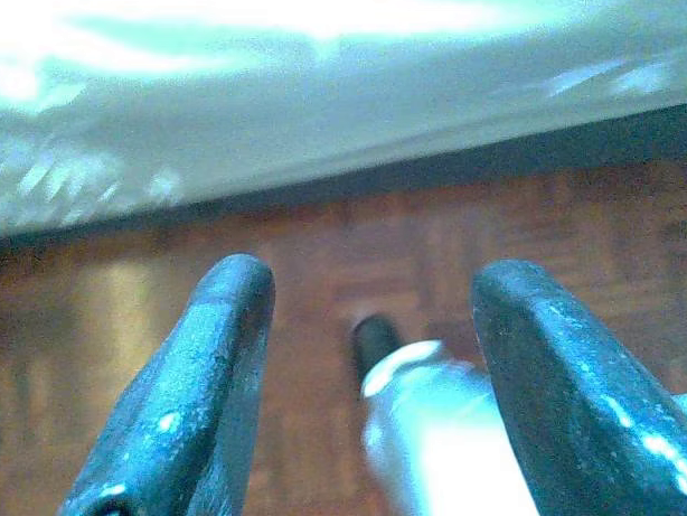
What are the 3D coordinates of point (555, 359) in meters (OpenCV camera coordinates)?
(0.031, 0.015, 0.066)

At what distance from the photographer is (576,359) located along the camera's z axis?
0.063 meters

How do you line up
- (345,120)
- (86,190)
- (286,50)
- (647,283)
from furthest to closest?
(647,283)
(86,190)
(345,120)
(286,50)

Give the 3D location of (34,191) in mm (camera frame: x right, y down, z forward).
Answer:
(-265, -56, 378)

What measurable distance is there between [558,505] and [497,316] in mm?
34

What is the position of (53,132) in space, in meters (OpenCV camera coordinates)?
(-0.205, -0.088, 0.312)

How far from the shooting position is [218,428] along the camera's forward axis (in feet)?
0.195

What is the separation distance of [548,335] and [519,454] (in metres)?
0.029

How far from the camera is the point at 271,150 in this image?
35.4cm

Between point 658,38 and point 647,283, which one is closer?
point 658,38

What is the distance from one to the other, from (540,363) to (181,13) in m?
0.271

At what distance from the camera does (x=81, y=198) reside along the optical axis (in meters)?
0.400

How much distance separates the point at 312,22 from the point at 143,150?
16.7 centimetres

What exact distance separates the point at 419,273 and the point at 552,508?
22.97 inches

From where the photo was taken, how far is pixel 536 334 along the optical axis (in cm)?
7.2

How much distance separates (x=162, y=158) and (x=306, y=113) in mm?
124

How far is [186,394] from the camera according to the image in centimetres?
5.8

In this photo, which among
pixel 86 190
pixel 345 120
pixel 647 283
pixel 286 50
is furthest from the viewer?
pixel 647 283

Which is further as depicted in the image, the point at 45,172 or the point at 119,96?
the point at 45,172

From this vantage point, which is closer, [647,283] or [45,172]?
[45,172]

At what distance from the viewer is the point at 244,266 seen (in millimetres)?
90

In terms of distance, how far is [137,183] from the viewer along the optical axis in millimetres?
385

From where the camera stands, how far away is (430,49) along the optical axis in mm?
268
